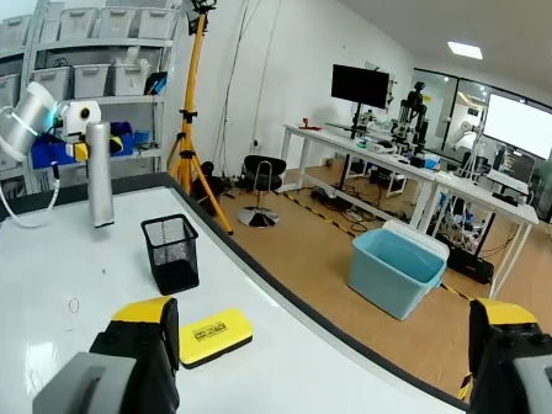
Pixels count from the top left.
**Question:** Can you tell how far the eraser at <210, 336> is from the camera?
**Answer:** Approximately 0.29 m

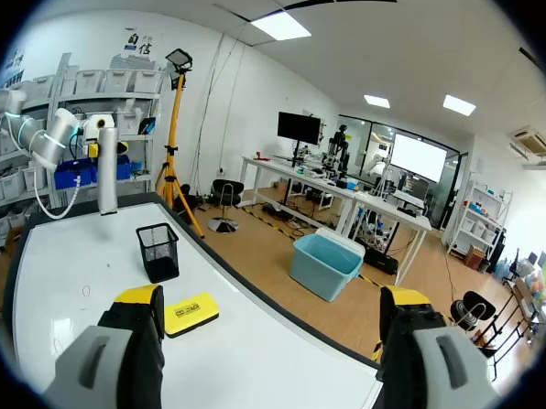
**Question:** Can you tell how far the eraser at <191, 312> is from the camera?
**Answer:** Approximately 0.27 m

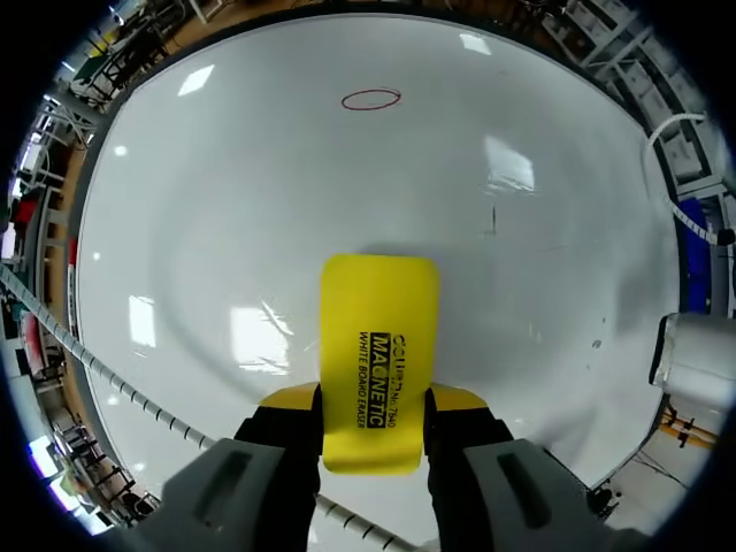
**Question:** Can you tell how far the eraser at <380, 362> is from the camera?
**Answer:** Approximately 0.09 m

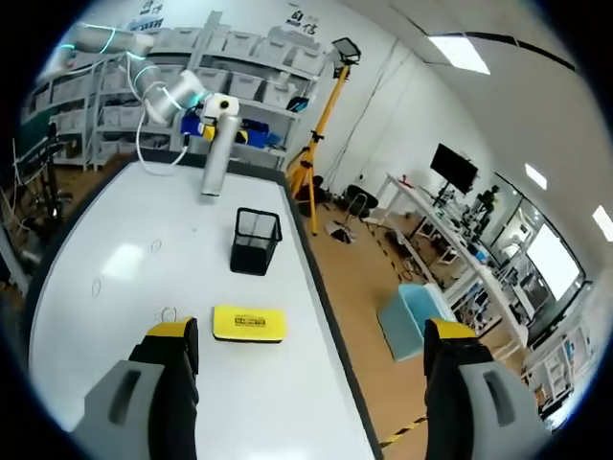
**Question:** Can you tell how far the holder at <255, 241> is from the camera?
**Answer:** Approximately 0.31 m

